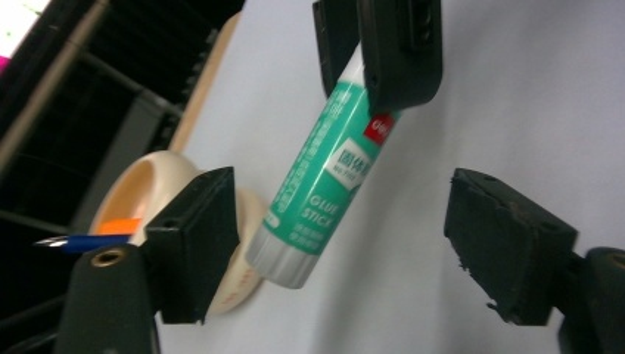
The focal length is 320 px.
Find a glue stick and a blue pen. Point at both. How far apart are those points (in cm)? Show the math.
Glue stick: at (332, 164), depth ≈ 10.6 cm
Blue pen: at (74, 244), depth ≈ 20.9 cm
Offset across the image ≈ 17.0 cm
Depth offset = 20.9 - 10.6 = 10.3 cm
Distance = √(offset across the image² + depth offset²) = √(17.0² + 10.3²) = 19.9 cm
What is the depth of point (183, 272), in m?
0.071
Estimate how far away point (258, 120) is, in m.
0.345
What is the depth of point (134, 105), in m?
1.630
